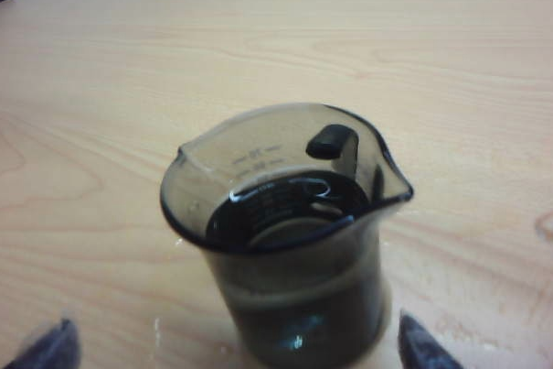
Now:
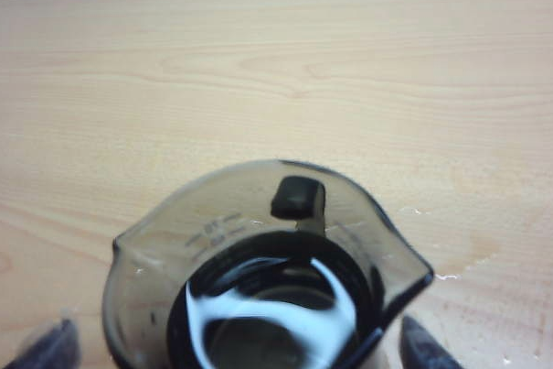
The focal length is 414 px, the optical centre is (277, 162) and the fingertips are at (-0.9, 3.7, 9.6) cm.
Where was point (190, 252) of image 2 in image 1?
[236, 170]
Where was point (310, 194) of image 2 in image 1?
[341, 138]
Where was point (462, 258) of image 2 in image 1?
[483, 225]
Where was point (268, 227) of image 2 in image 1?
[302, 163]
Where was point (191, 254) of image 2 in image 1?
[236, 172]
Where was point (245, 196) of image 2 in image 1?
[287, 132]
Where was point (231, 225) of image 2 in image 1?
[272, 156]
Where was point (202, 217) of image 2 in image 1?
[249, 144]
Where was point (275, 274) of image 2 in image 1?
[304, 205]
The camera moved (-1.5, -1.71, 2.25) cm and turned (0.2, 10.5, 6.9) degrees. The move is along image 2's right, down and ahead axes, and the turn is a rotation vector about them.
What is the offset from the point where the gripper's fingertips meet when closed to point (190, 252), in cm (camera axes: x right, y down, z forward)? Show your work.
Same point in image 1: (236, 170)
Lens distortion: small
Without the rotation = (236, 170) rotated by (-0.2, -10.5, -6.9) degrees = (159, 181)
Shift in y = 181 - 252 = -71 px
Pixels from centre = 181 - 162 = 19 px
Depth = (focal length * move down - pixels from centre * move ahead) / shift = (414 * (-1.71) - 19 * 2.25) / (-71) = (-707.94 - 42.75) / (-71) = -750.69 / (-71) = 10.6 cm
Right of the camera = (x - centre x) * depth / focal length = (190 - 277) * 10.6 / 414 = -2.2 cm
Down from the camera = (y - centre y) * depth / focal length = (252 - 162) * 10.6 / 414 = 2.3 cm
Offset = (right, down, depth) - fingertips = (-2.2, 2.3, 10.6) - (-0.9, 3.7, 9.6) = (-1.3, -1.4, 1.0) cm
Between the fingers? no
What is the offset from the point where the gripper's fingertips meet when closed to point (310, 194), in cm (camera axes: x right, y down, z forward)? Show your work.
Same point in image 1: (341, 138)
Lens distortion: small
Without the rotation = (341, 138) rotated by (-0.2, -10.5, -6.9) degrees = (262, 137)
Shift in y = 137 - 194 = -57 px
Pixels from centre = 137 - 162 = -25 px
Depth = (focal length * move down - pixels from centre * move ahead) / shift = (414 * (-1.71) - (-25) * 2.25) / (-57) = (-707.94 - (-56.25)) / (-57) = -651.69 / (-57) = 11.4 cm
Right of the camera = (x - centre x) * depth / focal length = (310 - 277) * 11.4 / 414 = 0.9 cm
Down from the camera = (y - centre y) * depth / focal length = (194 - 162) * 11.4 / 414 = 0.9 cm
Offset = (right, down, depth) - fingertips = (0.9, 0.9, 11.4) - (-0.9, 3.7, 9.6) = (1.8, -2.8, 1.8) cm
Between the fingers? no
